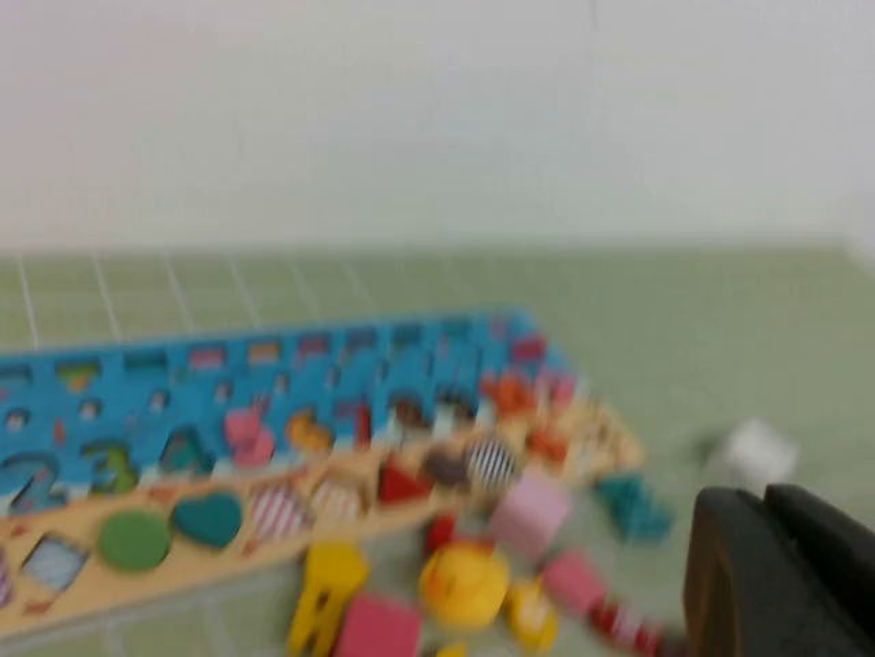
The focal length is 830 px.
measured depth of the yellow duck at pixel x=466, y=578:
438 mm
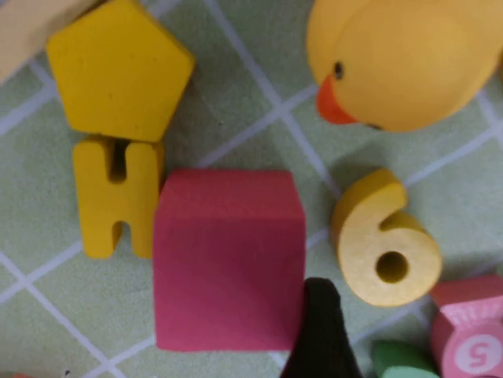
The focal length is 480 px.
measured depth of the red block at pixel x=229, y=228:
100 mm
